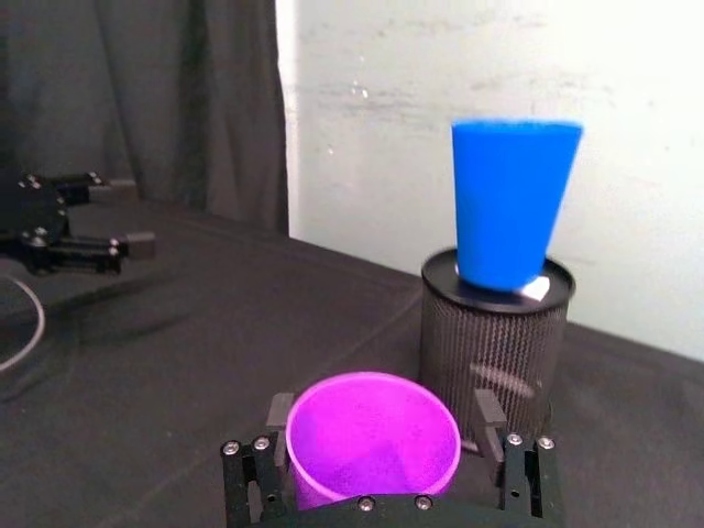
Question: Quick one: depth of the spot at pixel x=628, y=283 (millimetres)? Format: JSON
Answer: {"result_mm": 626}

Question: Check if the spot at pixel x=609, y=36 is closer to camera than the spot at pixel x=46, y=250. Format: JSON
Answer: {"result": false}

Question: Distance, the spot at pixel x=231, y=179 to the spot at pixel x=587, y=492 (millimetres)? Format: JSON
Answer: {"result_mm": 821}

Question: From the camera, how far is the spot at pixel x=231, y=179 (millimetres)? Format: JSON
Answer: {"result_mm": 896}

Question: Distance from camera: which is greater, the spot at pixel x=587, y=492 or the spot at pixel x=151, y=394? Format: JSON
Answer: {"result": "spot at pixel x=151, y=394"}

